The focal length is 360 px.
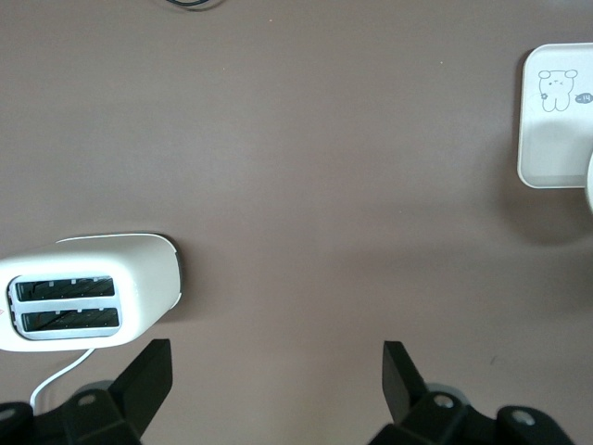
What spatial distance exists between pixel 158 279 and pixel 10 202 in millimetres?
319

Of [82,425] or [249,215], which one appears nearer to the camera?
[82,425]

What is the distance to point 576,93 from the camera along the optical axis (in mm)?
566

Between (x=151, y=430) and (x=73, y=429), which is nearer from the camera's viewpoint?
(x=73, y=429)

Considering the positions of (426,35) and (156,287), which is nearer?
(156,287)

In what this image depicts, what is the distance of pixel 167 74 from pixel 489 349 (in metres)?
0.72

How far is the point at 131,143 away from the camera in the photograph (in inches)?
23.20

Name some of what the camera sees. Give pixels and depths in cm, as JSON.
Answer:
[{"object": "white toaster", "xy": [83, 292], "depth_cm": 48.5}]

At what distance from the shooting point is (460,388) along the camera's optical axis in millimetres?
638

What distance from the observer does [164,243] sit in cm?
58.8

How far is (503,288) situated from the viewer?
61.3 centimetres

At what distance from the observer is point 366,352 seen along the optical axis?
2.071 ft

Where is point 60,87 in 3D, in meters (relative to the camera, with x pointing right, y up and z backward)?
(-0.388, 0.226, -0.578)

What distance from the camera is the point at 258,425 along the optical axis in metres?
0.65

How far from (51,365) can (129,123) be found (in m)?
0.46

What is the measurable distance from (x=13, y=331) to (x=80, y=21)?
18.64 inches

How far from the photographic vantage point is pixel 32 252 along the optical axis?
503 millimetres

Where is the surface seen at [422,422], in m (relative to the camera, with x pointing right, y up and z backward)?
(0.033, -0.052, -0.096)
